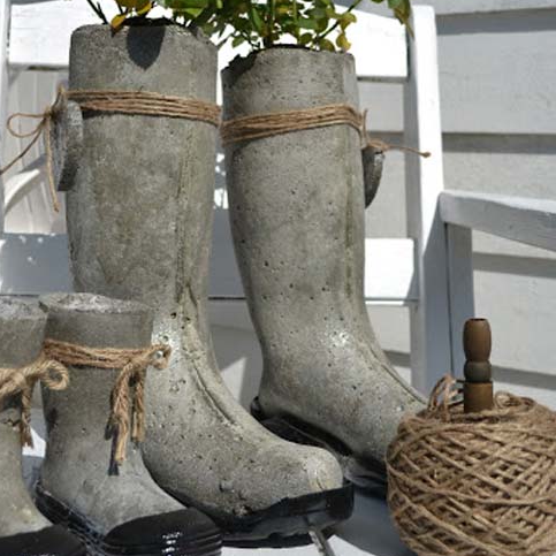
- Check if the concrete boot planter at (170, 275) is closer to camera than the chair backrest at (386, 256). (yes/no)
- Yes.
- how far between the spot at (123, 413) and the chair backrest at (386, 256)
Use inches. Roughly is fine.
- Approximately 19 in.
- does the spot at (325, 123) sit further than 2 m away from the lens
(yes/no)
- No.
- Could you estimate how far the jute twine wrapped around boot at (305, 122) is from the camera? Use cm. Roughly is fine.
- Approximately 110 cm.
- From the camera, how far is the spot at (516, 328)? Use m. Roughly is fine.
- Approximately 1.48 m.
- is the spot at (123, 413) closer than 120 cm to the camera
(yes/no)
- Yes.
